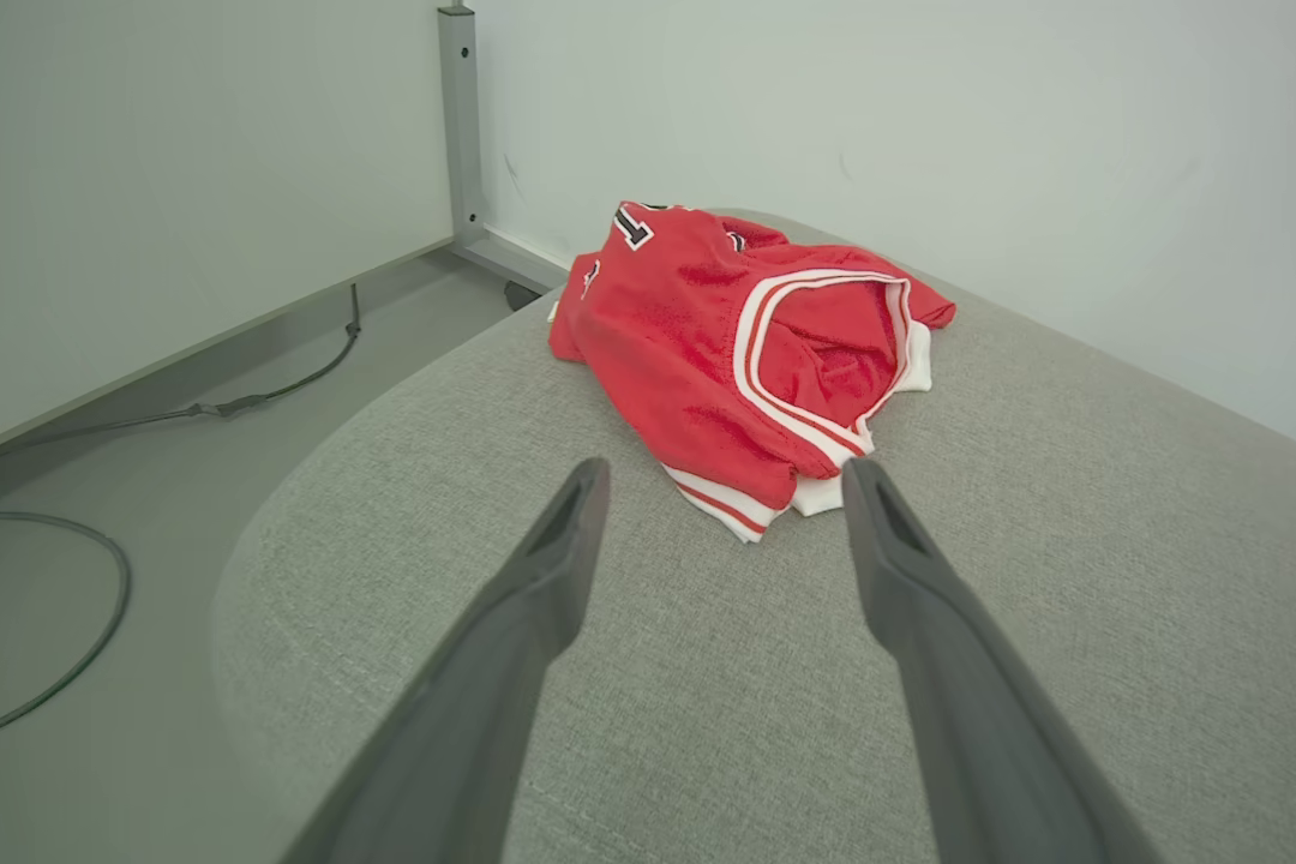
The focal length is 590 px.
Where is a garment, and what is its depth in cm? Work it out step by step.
Pixel: (733, 348)
Opposite edges: (606, 241), (873, 441)
Size in pixels = √((873 − 606)² + (441 − 241)²) = 334 px
Physical size ≈ 15.7 cm
Depth = focal length × physical size / size in pixels = 590 × 15.7 / 334 = 27.7 cm
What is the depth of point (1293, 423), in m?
0.57
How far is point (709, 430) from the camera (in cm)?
24.6
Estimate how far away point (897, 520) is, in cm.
8.8
